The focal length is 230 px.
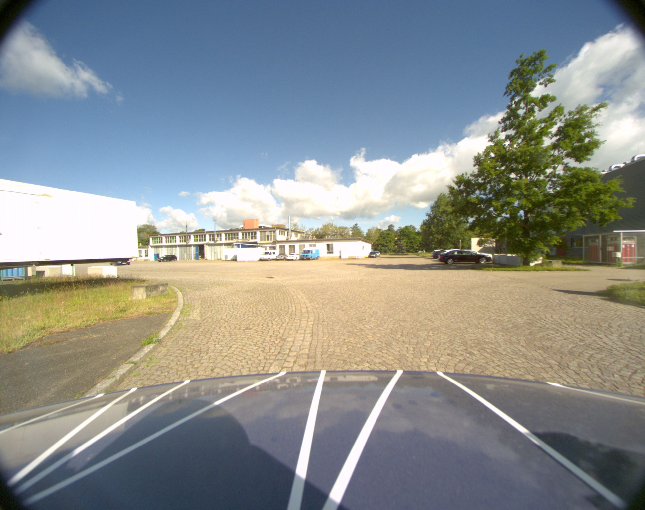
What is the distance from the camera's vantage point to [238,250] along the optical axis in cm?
4625

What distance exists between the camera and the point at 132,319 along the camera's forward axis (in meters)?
5.54

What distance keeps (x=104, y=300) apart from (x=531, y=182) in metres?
21.1

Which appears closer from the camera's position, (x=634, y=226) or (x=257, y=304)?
(x=257, y=304)

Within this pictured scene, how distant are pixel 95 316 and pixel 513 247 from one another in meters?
20.6

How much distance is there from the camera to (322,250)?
4562 cm

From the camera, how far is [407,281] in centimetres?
1169

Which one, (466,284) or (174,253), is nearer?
(466,284)

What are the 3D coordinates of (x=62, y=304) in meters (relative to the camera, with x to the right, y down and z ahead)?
(-8.11, 1.47, 7.03)

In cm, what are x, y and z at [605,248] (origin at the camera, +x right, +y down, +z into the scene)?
(1913, -63, 1539)

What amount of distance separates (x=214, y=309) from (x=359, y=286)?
607 cm

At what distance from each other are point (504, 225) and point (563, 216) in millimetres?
4008

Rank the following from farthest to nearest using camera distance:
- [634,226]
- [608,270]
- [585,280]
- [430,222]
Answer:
[430,222] > [634,226] > [608,270] > [585,280]

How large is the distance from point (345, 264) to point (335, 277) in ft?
50.9

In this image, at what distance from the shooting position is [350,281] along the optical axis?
12.2m

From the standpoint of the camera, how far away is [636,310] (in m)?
5.41

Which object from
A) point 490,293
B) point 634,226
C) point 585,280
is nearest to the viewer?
point 490,293

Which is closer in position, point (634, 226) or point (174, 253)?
point (634, 226)

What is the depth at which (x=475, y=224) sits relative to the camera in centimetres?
1602

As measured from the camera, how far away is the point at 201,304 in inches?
311

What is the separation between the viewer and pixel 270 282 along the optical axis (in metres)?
14.1

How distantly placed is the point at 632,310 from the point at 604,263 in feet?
52.3

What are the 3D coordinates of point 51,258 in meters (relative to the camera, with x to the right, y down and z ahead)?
(-9.10, 0.04, 7.57)
